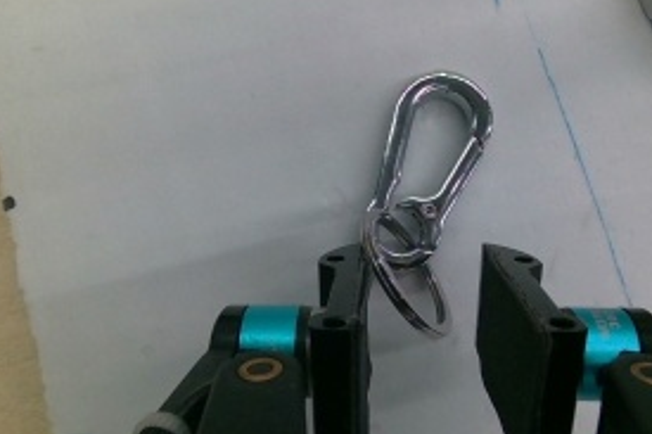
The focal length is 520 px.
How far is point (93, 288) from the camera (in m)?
0.114
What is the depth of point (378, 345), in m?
0.118
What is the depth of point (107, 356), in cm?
11.3
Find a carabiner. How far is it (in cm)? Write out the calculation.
Location: (446, 86)
Edge pixels: (403, 266), (455, 74)
Size in pixels = √((455 − 403)² + (266 − 74)²) = 199 px
Actual size ≈ 4.7 cm
Depth = focal length × actual size / size in pixels = 520 × 4.7 / 199 = 12.3 cm
